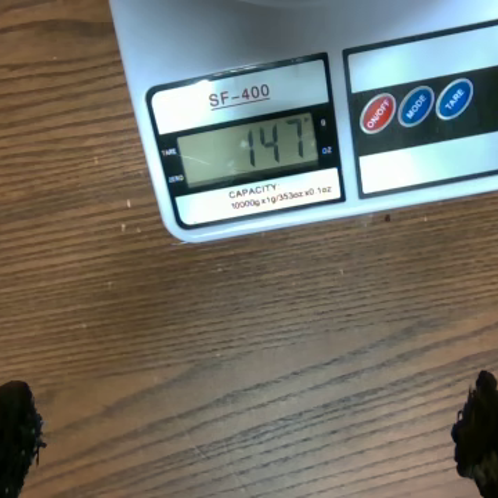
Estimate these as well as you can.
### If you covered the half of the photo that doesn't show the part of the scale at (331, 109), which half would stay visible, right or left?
right

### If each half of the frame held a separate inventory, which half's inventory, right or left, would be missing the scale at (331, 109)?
left

